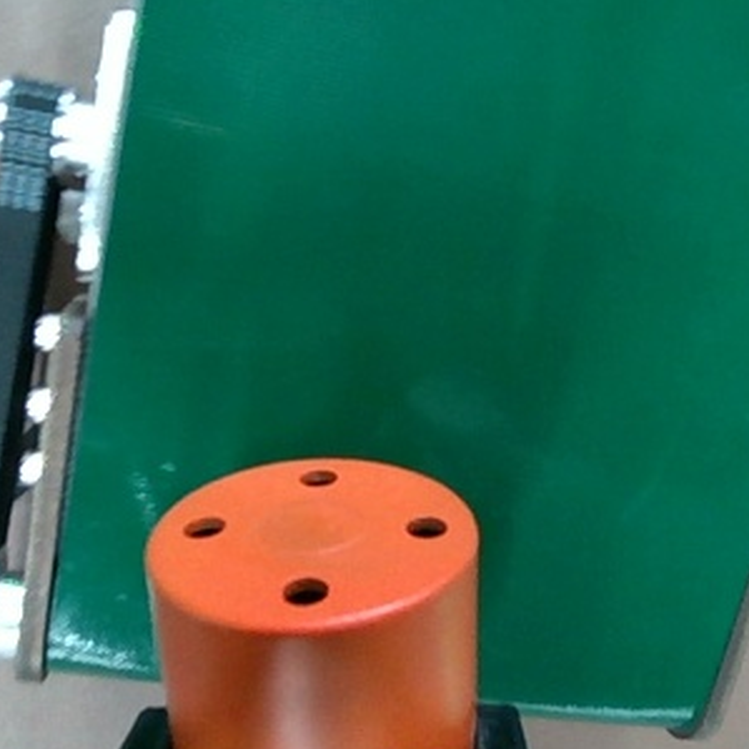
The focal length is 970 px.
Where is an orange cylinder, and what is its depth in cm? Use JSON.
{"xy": [319, 645], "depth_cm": 11.7}
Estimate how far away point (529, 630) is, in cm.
21.6
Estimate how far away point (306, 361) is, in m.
0.192
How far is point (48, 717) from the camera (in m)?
0.277
